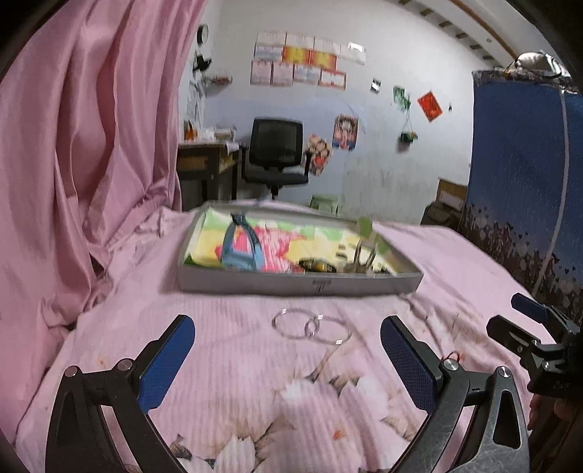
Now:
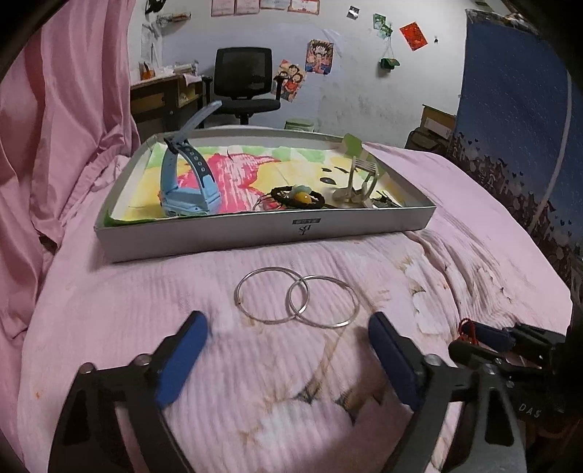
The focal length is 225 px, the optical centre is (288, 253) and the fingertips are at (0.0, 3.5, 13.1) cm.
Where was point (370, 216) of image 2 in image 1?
[368, 281]
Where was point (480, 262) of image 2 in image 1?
[460, 316]
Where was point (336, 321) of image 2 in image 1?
[335, 340]
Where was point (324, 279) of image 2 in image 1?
[329, 319]
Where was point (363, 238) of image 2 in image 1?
[362, 297]
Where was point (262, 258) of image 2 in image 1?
[291, 303]
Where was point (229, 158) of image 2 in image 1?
[267, 232]
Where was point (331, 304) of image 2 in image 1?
[333, 332]
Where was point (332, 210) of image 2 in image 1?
[340, 275]
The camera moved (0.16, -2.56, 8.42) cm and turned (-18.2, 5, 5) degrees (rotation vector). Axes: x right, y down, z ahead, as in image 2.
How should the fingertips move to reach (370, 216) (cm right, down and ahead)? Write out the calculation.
Match in image 1: (368, 281)
Lens distortion: small
Without the rotation = (368, 281) rotated by (18.2, -5, -5) degrees = (346, 203)
Parallax in x = 346 - 370 = -24 px
Pixels from centre = 346 - 288 = 58 px
Depth = (focal length * move right - pixels from centre * move ahead) / parallax = (225 * 0.16 - 58 * 8.42) / (-24) = (36 - 488.36) / (-24) = -452.36 / (-24) = 18.8 cm
Right of the camera: about 7.3 cm
Down from the camera: about -3.2 cm
From the fingertips = (right, down, depth) - fingertips = (7.3, -3.2, 18.8) - (0.0, 3.5, 13.1) = (7.3, -6.7, 5.7) cm
Is that point where the fingertips would close? no
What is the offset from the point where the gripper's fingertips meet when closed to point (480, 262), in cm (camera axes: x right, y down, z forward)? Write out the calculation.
Match in image 1: (460, 316)
Lens distortion: too large to triangulate
Depth by eye: about 19.6 cm
Right of the camera: about 23.3 cm
Down from the camera: about 1.1 cm
From the fingertips = (right, down, depth) - fingertips = (23.3, 1.1, 19.6) - (0.0, 3.5, 13.1) = (23.3, -2.4, 6.5) cm
Is that point where the fingertips would close? no
